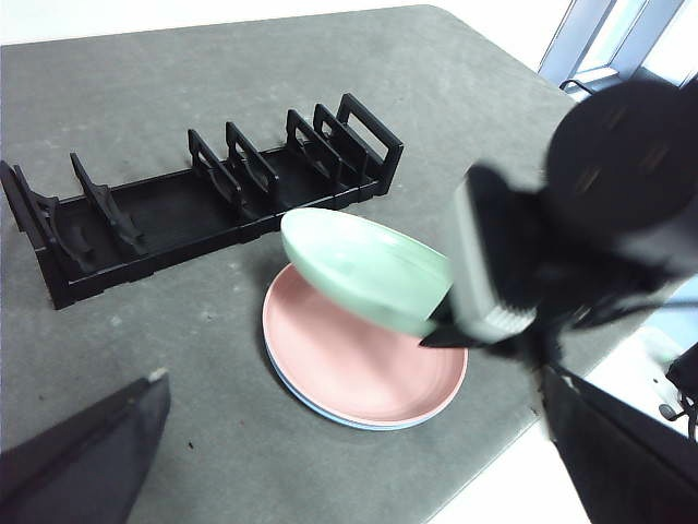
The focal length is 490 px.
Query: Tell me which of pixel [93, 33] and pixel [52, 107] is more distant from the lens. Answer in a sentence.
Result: The more distant is pixel [93, 33].
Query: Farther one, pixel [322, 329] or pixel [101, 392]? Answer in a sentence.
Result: Pixel [322, 329] is more distant.
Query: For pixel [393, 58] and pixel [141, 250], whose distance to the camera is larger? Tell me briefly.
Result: Looks like pixel [393, 58].
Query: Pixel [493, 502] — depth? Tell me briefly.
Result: Roughly 16.8 inches from the viewpoint.
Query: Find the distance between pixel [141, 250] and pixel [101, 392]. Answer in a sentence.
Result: They're about 5.4 inches apart.
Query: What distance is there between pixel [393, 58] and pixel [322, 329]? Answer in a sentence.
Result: It's about 25.2 inches.
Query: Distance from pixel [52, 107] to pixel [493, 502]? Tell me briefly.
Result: ~26.2 inches
